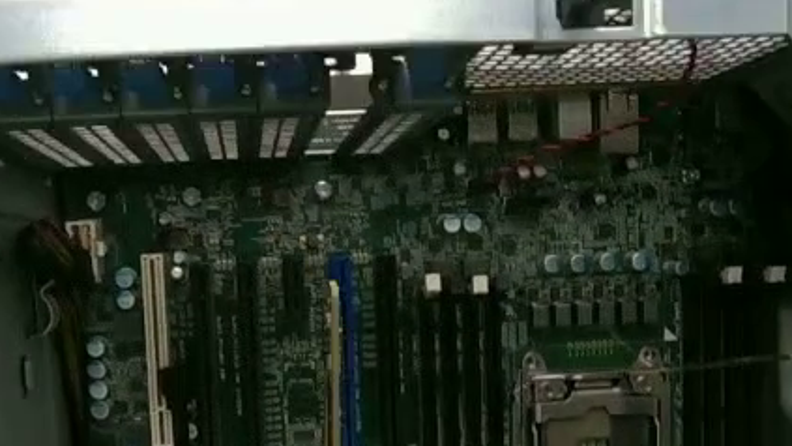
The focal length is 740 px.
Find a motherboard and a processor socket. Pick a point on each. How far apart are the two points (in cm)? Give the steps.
Motherboard: at (487, 289), depth ≈ 32.2 cm
Processor socket: at (590, 430), depth ≈ 34.1 cm
Offset across the image ≈ 8.3 cm
Depth offset = 34.1 − 32.2 = 1.9 cm
Distance = √(offset across the image² + depth offset²) = √(8.3² + 1.9²) = 8.5 cm
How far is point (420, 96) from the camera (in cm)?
22.1
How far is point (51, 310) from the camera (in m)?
0.281
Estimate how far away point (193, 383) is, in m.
0.327
